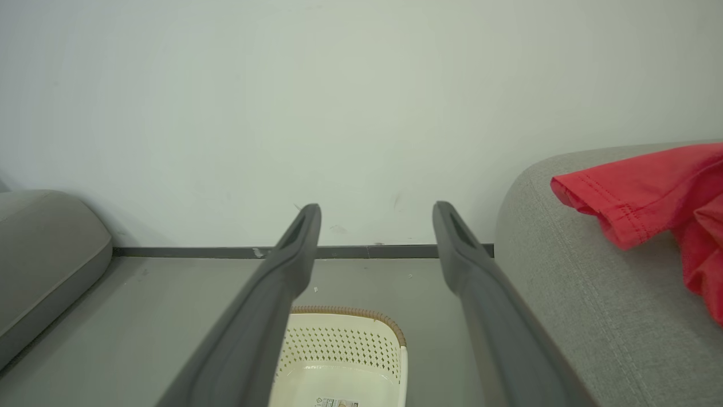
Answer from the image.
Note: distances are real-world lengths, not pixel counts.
### how far apart the spot at pixel (228, 96) and the spot at pixel (373, 181)
Around 35.2 cm, point to point.

### I want to know how far the spot at pixel (414, 91) is from the camera.
Around 49.3 cm.

### Which is farther from the spot the photo was taken from, the spot at pixel (373, 181) or the spot at pixel (364, 93)?
Looks like the spot at pixel (373, 181).

